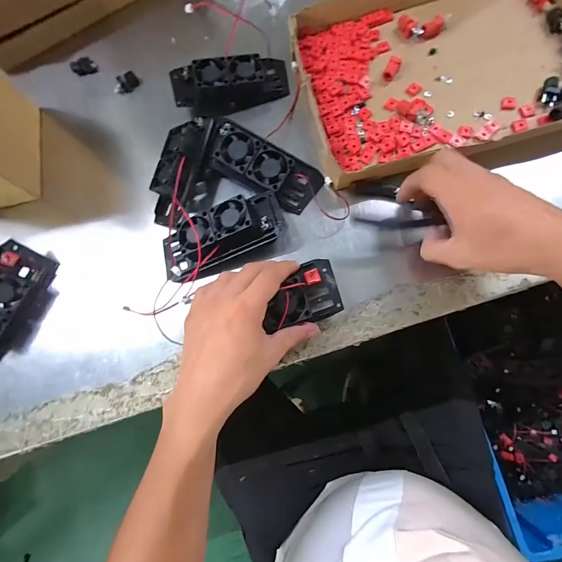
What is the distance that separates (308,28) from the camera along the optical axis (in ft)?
1.243

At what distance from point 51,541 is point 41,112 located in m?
1.428

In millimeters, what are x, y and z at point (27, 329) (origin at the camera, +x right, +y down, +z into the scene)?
(-286, 55, 346)

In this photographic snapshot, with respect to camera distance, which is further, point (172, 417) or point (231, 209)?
point (231, 209)

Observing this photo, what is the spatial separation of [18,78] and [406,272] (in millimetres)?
597

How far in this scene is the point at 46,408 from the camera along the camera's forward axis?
32.7 cm

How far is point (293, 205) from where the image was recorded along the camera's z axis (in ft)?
1.120

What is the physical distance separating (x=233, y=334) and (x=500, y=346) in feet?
2.668

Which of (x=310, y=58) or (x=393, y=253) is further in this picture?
(x=310, y=58)

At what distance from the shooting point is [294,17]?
1.201 ft

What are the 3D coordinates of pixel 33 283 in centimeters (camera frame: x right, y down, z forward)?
(-27.9, 0.3, 34.5)

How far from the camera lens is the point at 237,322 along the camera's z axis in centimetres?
23.3

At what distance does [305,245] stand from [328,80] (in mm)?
203

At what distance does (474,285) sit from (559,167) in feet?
0.648

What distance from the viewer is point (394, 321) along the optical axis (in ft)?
1.004

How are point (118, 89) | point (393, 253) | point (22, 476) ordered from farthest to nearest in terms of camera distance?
point (22, 476) > point (118, 89) > point (393, 253)

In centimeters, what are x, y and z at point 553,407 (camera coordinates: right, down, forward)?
(66.6, 31.0, 75.1)

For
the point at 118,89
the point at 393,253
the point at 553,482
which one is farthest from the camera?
the point at 553,482

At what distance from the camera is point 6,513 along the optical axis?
1.055 meters

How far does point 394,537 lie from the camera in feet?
0.951

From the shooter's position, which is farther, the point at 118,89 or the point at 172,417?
the point at 118,89

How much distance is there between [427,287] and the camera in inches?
12.05

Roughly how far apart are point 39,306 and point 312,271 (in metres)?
0.316
